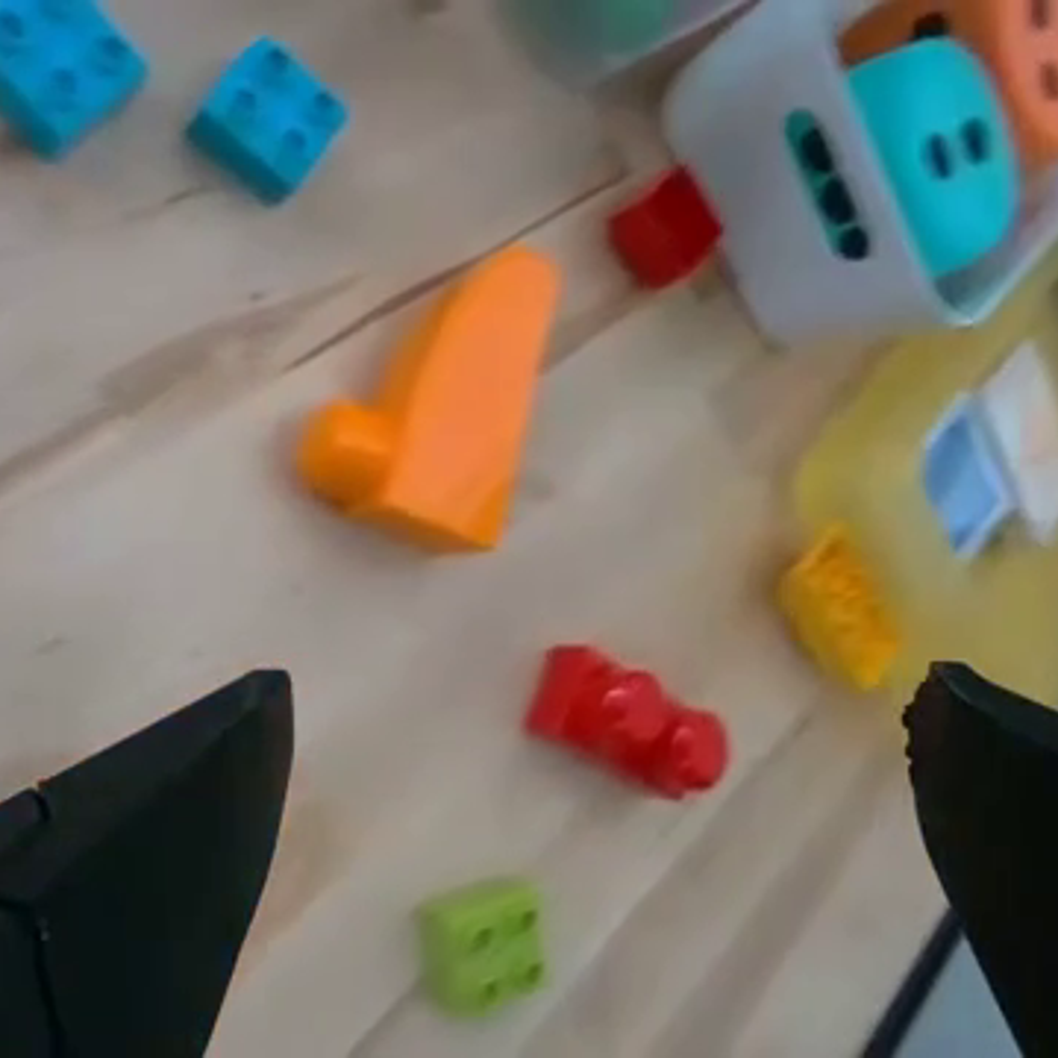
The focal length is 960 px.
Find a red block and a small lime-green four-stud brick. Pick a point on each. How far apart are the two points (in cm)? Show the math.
Red block: pixel (603, 709), depth: about 30.1 cm
Small lime-green four-stud brick: pixel (480, 924), depth: about 28.0 cm
Offset across the image: about 7.1 cm
Depth offset = 30.1 - 28.0 = 2.1 cm
Straight-line distance = sqrt(offset across the image^2 + depth offset^2) = sqrt(7.1^2 + 2.1^2) = 7.4 cm
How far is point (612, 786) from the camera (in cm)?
33.9
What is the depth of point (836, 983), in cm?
39.9
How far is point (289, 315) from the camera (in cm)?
28.3
